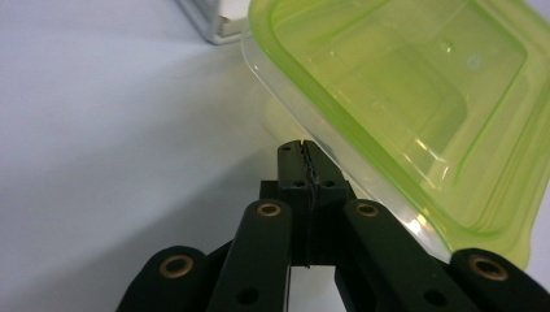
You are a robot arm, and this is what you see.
**Question:** What's the range from the camera to the lidded container at [394, 111]? Report lengths in cm. Leave out the unit.
**Answer:** 16.1

**Question:** From the camera's viewpoint, is the spot at [251, 241] closer in than the spot at [217, 151]? (Y/N)
**Answer:** Y

**Question:** What is the Euclidean distance between the spot at [49, 157] and the lidded container at [394, 111]? Report lengths in cm. Leave out the unit.
**Answer:** 16.4

**Question:** What depth would a depth sensor at the camera report for the spot at [49, 157]? Report lengths in cm. Leave out the unit.
**Answer:** 10.1

**Question:** How far away does the spot at [253, 199] sit from the point where this was shot? Report lengths in cm. Leave out the unit.
**Answer:** 11.6

**Question:** Tell me how far into the scene the spot at [260, 157] sits, measured from the camera. Report lengths in cm. Leave out the unit.
**Answer:** 12.4

